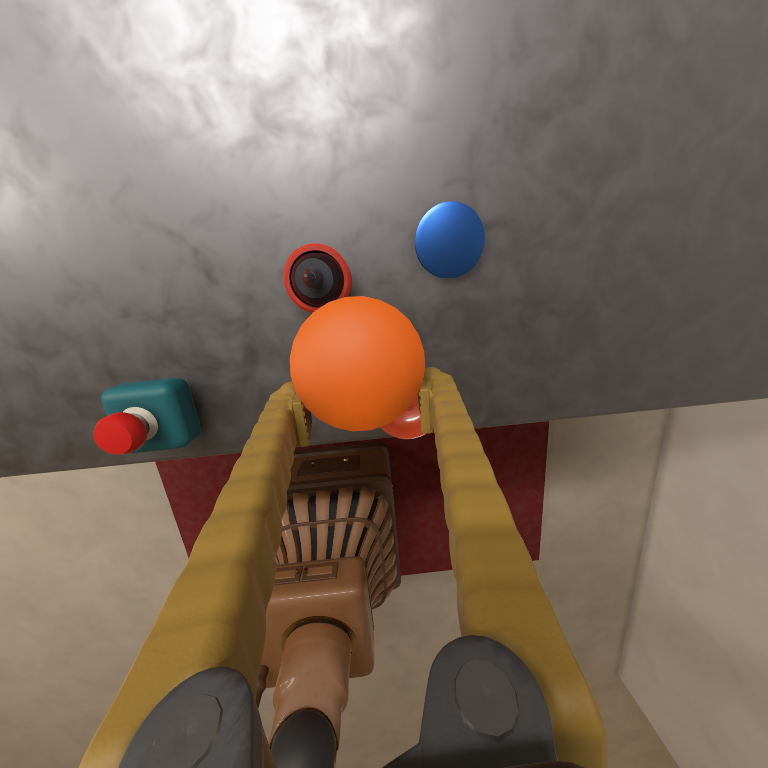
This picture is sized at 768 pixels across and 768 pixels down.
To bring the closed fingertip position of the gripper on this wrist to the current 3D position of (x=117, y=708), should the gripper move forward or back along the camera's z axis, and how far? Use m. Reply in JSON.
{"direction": "back", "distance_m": 0.182}

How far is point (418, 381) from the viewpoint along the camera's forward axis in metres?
0.196

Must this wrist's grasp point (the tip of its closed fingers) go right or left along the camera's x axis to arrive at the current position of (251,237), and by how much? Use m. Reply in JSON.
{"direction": "left", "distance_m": 0.180}

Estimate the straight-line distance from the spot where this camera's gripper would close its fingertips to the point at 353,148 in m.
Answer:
0.386

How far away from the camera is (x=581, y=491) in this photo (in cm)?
161.8

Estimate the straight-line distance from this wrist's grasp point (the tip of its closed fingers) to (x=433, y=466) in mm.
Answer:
1375

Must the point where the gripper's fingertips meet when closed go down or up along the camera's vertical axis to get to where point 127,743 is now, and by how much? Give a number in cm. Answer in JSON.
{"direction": "down", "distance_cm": 4.4}

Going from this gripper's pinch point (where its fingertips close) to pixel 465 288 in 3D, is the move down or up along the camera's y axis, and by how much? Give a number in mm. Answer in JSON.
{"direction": "up", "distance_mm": 165}

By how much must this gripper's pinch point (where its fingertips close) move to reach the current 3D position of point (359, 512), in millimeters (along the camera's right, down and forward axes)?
(-72, 444, 820)

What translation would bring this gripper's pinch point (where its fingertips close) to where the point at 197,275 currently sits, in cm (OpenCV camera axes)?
(-26.6, -17.7, 21.5)

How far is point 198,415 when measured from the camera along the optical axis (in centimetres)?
50.9

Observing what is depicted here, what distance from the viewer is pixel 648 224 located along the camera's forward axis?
1.501 feet

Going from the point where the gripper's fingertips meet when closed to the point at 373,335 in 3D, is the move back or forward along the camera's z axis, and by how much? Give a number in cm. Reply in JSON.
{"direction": "back", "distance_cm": 4.6}

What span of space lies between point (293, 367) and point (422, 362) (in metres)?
0.085

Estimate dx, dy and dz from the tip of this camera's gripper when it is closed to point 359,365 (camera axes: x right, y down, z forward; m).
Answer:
(0.000, -0.025, -0.046)

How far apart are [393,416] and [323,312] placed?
0.269 feet

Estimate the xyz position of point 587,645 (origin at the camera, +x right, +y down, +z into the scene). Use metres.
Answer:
(1.350, 1.734, 1.964)

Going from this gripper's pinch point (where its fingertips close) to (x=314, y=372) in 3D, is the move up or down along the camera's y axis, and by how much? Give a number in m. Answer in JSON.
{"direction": "up", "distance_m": 0.020}

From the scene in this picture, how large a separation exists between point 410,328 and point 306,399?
0.271ft

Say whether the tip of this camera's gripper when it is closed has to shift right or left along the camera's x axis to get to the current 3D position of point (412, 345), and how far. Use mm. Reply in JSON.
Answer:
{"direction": "right", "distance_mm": 34}
